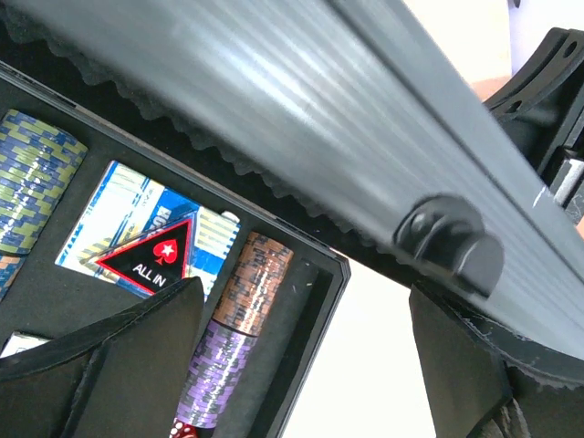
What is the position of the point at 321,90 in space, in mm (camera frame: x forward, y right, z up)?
(73, 6, 24)

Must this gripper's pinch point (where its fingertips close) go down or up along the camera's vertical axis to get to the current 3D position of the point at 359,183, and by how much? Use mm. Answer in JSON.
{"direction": "up", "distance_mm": 33}

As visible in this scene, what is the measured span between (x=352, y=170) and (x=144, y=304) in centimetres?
7.2

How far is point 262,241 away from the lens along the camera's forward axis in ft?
0.936

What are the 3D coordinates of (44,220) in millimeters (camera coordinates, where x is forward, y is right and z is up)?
(221, -132, -1)

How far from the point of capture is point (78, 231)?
227mm

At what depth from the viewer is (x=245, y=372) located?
0.328 meters

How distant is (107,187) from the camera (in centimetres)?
23.3

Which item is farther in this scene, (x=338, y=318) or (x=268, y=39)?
(x=338, y=318)

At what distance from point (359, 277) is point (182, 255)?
23.0 centimetres

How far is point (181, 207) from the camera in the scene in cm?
25.6

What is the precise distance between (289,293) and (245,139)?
28.3 cm

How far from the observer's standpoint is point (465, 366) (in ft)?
0.285

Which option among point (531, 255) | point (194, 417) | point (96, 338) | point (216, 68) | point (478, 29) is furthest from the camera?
point (478, 29)

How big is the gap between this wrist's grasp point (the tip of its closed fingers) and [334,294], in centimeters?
20.5

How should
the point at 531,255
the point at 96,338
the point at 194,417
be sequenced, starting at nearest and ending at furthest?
the point at 96,338, the point at 531,255, the point at 194,417

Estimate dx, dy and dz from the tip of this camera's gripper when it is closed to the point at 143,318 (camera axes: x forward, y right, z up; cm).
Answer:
(-4.6, -4.3, 0.0)

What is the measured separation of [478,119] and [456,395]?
6.8 centimetres

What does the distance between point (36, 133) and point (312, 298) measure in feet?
0.770

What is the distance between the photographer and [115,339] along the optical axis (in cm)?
8.9

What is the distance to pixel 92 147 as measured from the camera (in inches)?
9.11

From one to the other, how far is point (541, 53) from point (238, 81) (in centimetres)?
20.1

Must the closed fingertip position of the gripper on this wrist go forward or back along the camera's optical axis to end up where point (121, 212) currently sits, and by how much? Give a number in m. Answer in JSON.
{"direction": "forward", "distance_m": 0.090}

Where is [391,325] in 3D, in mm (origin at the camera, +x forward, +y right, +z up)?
(463, 119, -127)

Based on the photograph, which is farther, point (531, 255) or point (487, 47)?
point (487, 47)

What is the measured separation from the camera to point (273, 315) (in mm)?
337
